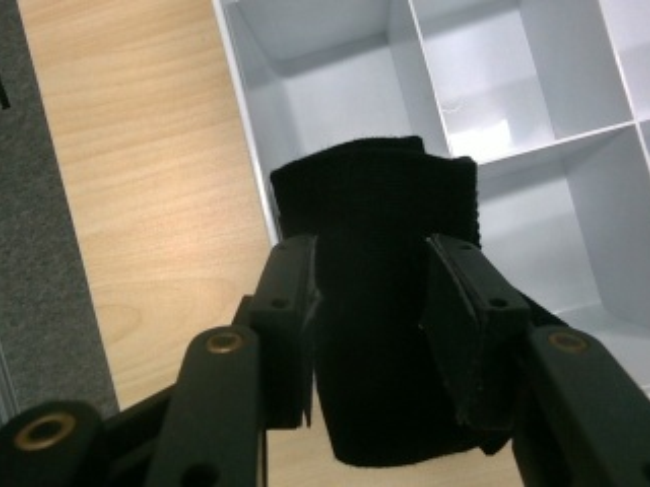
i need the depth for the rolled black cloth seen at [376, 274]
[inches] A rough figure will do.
4 inches

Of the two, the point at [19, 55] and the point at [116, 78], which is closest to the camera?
the point at [116, 78]

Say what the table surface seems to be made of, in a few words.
Light wood or wood laminate

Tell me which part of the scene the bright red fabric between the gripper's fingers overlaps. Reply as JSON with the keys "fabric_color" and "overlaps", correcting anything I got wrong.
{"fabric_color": "black, not bright red", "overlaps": "the edge of the divided tray and the table"}

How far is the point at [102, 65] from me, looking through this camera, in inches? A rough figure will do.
8 inches

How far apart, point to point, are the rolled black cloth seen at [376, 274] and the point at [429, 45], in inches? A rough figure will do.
6 inches

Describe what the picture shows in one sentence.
A dark robot gripper holds a folded piece of black fabric over a light wooden surface, beside a pale tray divided into compartments.

